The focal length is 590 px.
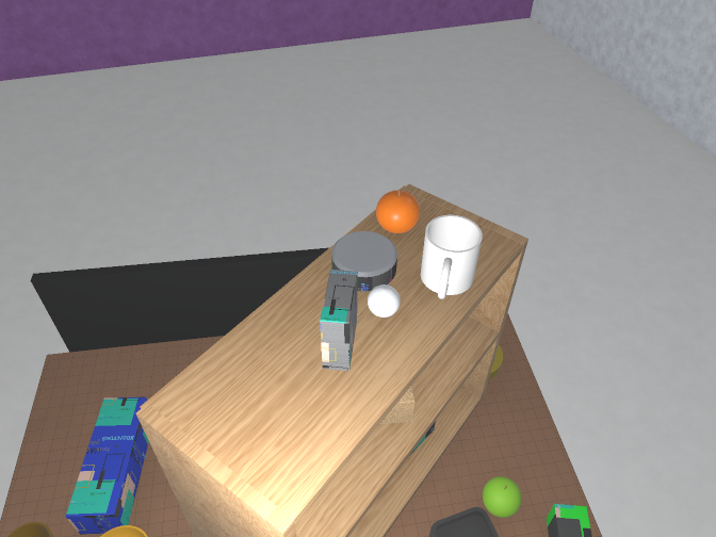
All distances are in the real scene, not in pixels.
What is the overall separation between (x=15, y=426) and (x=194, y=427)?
1.623 metres

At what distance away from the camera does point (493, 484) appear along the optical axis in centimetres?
94.2

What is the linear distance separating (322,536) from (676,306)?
6.742 ft

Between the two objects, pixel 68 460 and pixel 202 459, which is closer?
pixel 202 459

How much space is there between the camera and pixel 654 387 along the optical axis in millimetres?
2028

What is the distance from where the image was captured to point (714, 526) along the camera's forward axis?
1.685 meters

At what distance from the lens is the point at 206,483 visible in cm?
61.5

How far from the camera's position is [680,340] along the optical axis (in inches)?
85.72

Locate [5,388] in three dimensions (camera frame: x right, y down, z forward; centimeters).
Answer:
(-116.8, 39.8, 201.9)

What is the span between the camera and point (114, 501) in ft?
2.981

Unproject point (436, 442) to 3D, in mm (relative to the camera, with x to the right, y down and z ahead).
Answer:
(138, 307, 1035)

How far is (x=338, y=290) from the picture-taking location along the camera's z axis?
0.640 m

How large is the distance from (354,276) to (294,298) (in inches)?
4.77

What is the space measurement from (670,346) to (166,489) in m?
1.889

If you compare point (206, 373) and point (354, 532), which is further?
point (354, 532)

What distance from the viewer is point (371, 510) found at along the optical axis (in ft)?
3.116
